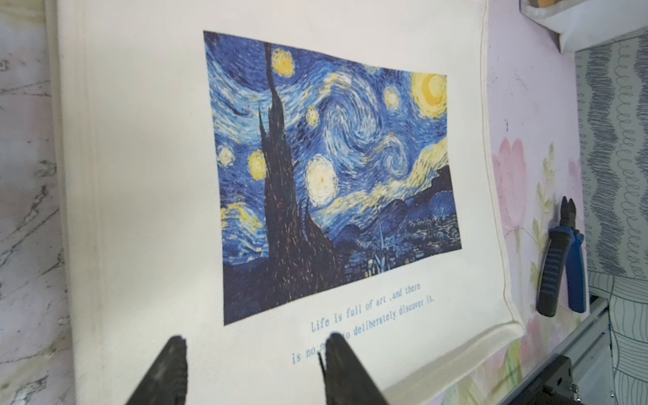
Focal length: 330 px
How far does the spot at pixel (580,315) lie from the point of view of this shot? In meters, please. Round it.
0.60 meters
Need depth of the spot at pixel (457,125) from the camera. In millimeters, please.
325 millimeters
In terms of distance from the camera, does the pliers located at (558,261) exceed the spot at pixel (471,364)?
Yes
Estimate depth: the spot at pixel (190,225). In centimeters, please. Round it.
16 centimeters
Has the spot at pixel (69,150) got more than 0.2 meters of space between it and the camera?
No
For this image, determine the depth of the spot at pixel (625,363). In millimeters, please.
690 millimeters
